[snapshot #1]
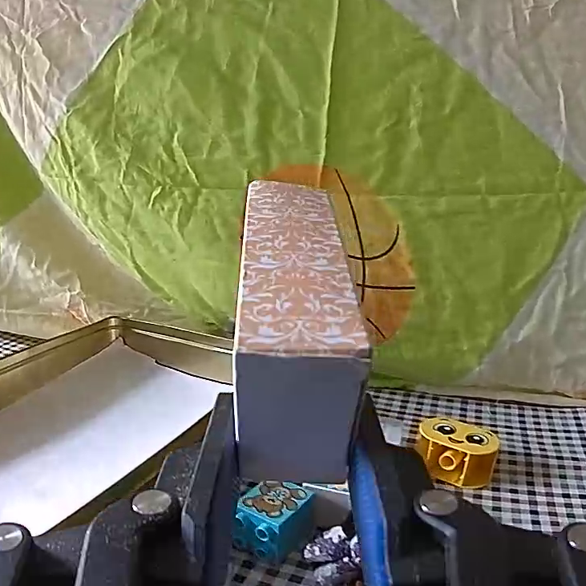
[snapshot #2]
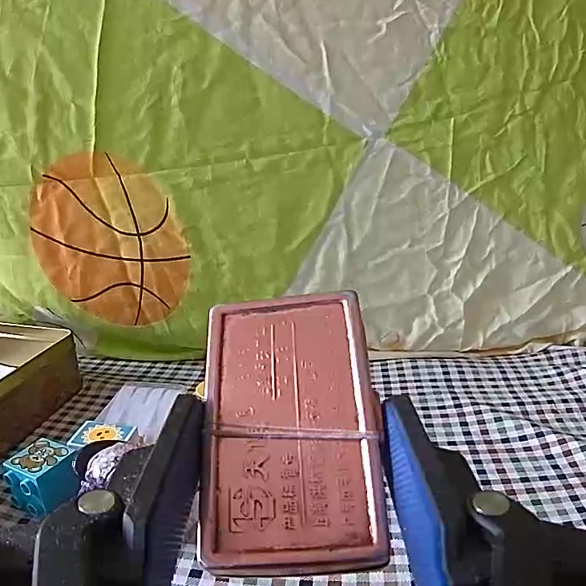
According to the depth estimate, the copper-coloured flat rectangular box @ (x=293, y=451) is 10.7 cm from the camera.
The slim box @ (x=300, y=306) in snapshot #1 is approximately 2.4 cm in width.
